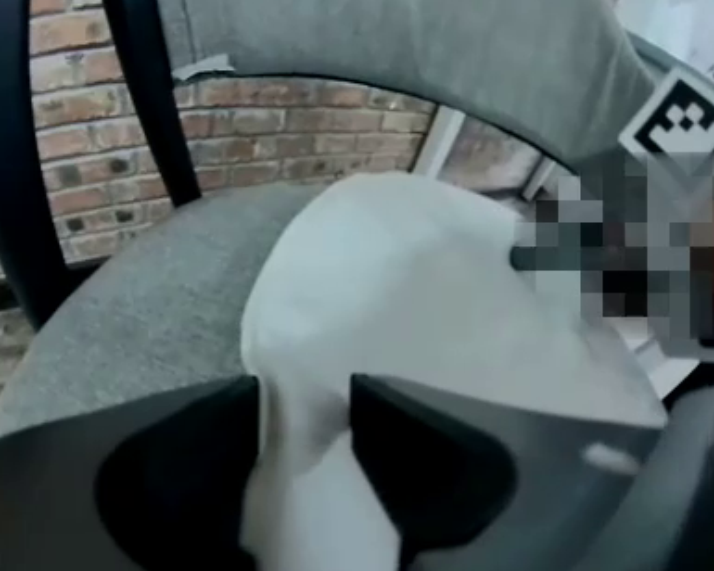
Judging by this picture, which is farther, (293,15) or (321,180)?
(321,180)

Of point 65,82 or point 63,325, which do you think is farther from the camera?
point 65,82

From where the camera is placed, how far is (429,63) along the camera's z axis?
0.24m

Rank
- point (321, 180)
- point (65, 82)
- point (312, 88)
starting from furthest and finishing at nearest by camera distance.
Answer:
point (321, 180), point (312, 88), point (65, 82)

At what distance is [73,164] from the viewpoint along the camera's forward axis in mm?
285

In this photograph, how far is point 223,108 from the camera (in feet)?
1.25

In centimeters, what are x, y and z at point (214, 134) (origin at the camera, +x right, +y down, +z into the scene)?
(-24.9, -27.0, 40.9)

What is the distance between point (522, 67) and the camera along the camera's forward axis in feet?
0.75

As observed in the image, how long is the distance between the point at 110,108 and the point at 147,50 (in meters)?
0.31

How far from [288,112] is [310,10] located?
320 millimetres

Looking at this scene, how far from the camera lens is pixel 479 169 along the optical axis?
105.7 centimetres

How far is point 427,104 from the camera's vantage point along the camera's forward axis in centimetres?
63.5

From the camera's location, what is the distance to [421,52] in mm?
232

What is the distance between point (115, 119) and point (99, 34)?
13.7cm

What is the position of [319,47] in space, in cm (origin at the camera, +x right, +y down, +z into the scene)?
(-2.4, -21.6, 20.0)

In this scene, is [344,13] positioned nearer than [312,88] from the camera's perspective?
Yes

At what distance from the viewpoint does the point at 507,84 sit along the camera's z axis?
245 mm

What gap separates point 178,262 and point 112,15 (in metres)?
0.16

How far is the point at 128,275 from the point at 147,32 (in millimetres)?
158

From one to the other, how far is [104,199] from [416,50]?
0.56 meters

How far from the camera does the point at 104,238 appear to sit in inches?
16.81

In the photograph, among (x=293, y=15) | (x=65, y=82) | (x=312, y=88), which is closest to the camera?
(x=293, y=15)

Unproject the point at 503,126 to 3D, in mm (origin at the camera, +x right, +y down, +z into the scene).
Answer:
(173, -170, 278)
